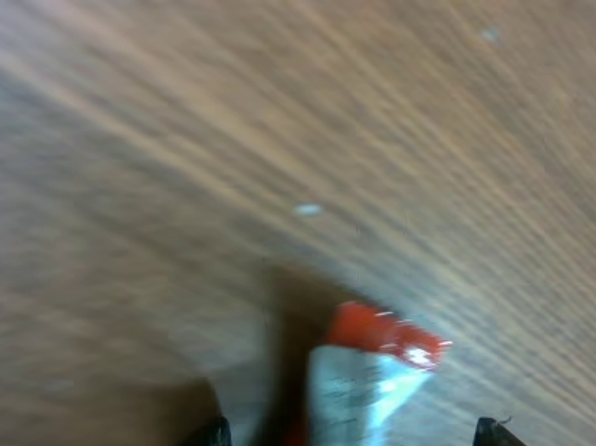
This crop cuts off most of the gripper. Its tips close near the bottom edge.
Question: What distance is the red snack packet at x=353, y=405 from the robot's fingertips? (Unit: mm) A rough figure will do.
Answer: 8 millimetres

